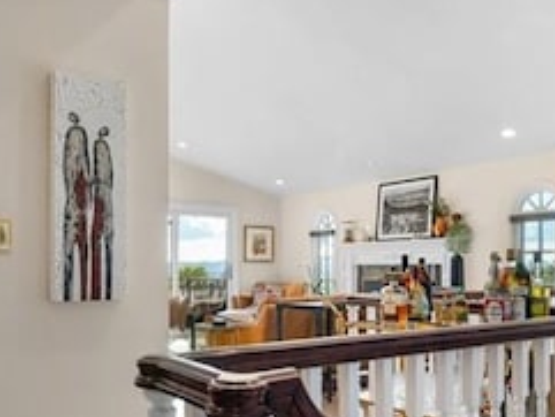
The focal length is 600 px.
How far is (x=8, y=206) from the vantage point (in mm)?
2157

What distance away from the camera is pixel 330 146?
7.70 metres

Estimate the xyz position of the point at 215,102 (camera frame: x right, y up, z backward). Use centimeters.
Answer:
(-77, 120, -706)

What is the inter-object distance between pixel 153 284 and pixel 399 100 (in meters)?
4.26

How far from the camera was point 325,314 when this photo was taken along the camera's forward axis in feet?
11.8

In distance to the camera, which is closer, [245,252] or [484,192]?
[484,192]

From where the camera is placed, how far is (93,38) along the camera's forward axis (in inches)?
96.0

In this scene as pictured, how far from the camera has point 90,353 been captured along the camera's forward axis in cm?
231

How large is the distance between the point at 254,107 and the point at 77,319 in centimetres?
495

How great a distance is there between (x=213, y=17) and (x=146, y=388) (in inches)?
182

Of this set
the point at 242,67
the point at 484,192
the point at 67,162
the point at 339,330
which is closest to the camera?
the point at 67,162

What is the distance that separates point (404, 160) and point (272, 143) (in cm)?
167

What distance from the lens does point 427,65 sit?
5.42 meters

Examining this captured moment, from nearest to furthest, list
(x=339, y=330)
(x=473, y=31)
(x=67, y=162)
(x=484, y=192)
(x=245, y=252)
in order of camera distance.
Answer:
(x=67, y=162)
(x=339, y=330)
(x=473, y=31)
(x=484, y=192)
(x=245, y=252)

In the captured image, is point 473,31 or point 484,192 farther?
point 484,192

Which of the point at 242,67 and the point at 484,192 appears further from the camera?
the point at 484,192

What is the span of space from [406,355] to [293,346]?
295mm

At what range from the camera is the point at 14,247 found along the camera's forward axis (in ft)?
7.09

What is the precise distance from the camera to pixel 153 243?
2523mm

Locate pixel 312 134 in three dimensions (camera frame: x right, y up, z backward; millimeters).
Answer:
(364, 858, -7450)

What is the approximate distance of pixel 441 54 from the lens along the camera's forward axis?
17.0 feet

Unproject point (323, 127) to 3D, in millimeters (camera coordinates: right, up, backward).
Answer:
(484, 906, -7190)

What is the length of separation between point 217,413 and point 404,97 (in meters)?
5.60
